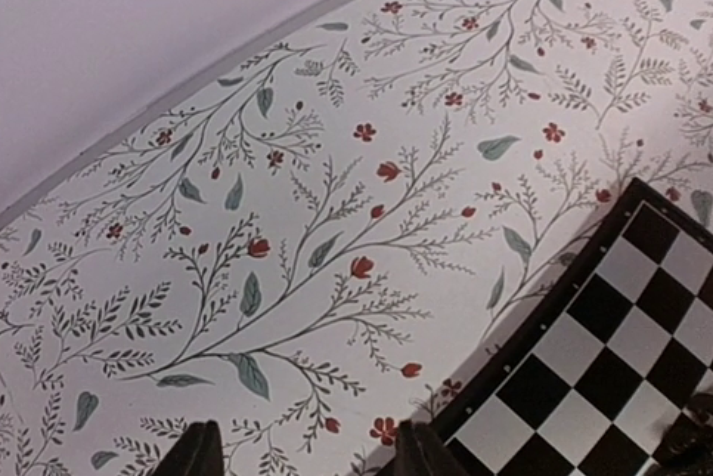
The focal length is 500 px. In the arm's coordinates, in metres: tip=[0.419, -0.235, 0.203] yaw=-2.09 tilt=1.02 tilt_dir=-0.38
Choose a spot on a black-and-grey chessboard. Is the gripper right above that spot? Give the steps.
Black-and-grey chessboard: at (657, 318)
Where the gripper would land: (387, 461)
Offset right in the image ~ 0.168 m
Offset up in the image ~ 0.058 m
Image right, in the arm's axes = (cos(yaw), sin(yaw)) = (cos(-2.09), sin(-2.09)) = (-0.496, -0.868)
Image up, in the arm's axes = (-sin(yaw), cos(yaw)) = (0.868, -0.496)
Move = offset right * image right + offset up * image up = 0.168 * (-0.496, -0.868) + 0.058 * (0.868, -0.496) = (-0.033, -0.175) m
Target = tip + move = (0.419, -0.235) + (-0.033, -0.175) = (0.386, -0.410) m
Length of the move = sqrt((-0.033)**2 + (-0.175)**2) = 0.178 m
Lined up (within 0.02 m)? 0.178 >= 0.02, so no
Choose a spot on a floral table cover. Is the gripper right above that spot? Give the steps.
Floral table cover: at (287, 262)
Where the gripper would land: (387, 461)
Offset right in the image ~ -0.061 m
Offset up in the image ~ 0.132 m
Image right, in the arm's axes = (cos(yaw), sin(yaw)) = (cos(-2.09), sin(-2.09)) = (-0.496, -0.868)
Image up, in the arm's axes = (-sin(yaw), cos(yaw)) = (0.868, -0.496)
Move = offset right * image right + offset up * image up = -0.061 * (-0.496, -0.868) + 0.132 * (0.868, -0.496) = (0.145, -0.013) m
Target = tip + move = (0.419, -0.235) + (0.145, -0.013) = (0.564, -0.248) m
Length of the move = sqrt(0.145**2 + (-0.013)**2) = 0.146 m
Lined up (within 0.02 m)? 0.146 >= 0.02, so no
